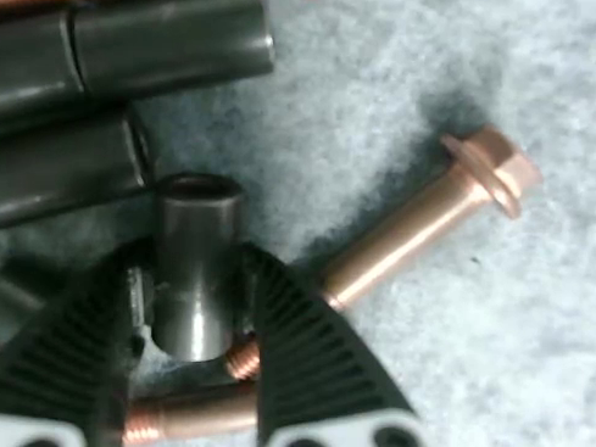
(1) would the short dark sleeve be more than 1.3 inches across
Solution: no
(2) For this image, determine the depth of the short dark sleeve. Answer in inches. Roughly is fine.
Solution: Close to 4 inches.
